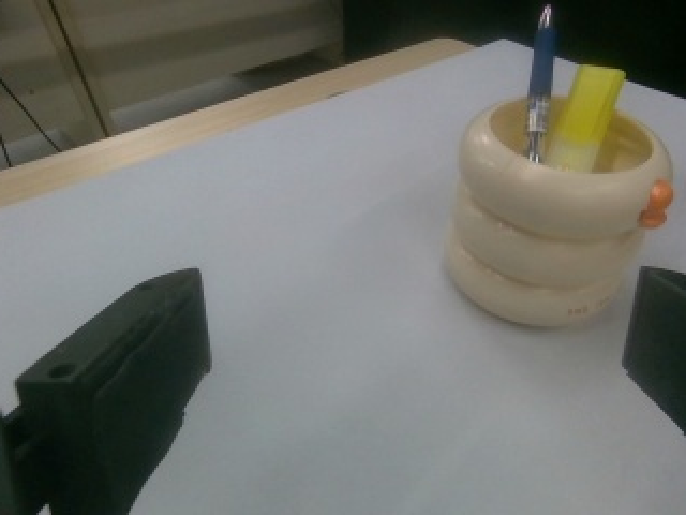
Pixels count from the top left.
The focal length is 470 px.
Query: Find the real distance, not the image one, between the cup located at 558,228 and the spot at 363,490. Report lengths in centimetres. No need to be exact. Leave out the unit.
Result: 14
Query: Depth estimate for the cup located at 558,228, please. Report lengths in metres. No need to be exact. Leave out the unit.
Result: 0.20
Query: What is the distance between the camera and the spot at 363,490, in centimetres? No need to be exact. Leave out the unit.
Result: 20
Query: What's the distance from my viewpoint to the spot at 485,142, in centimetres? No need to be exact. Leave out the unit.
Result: 22
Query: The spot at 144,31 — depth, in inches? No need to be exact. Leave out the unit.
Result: 55
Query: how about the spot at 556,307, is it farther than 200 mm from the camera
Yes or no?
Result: yes
